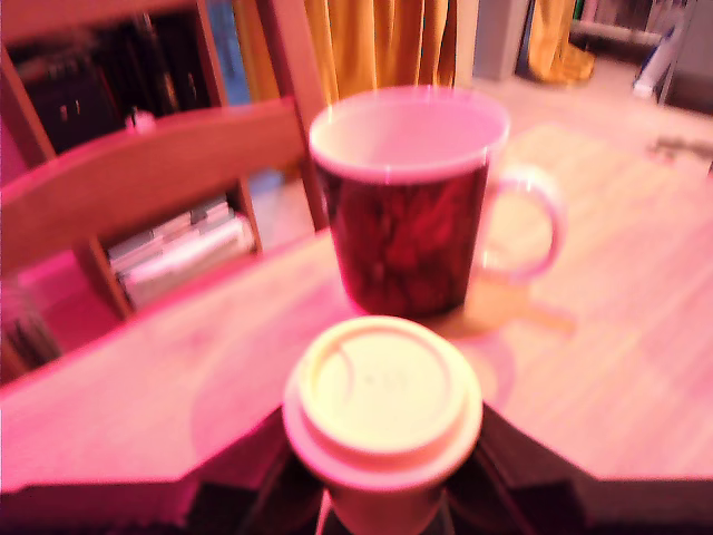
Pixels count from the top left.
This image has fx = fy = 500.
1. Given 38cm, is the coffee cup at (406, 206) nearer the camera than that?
Yep
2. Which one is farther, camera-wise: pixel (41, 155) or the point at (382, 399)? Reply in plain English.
Pixel (41, 155) is more distant.
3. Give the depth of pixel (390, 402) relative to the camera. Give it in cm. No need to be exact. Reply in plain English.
9cm from the camera.
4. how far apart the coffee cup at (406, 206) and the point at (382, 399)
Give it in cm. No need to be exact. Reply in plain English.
Approximately 11cm.
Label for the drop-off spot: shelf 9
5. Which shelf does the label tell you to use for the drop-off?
Shelf 9
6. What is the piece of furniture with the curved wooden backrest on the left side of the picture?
It is a wooden chair.
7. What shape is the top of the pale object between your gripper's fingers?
Round
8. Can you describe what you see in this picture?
A dark-sided mug stands on a wooden table behind a pale, round-topped object at the gripper, with a wooden chair, shelves and yellow curtains in the background.
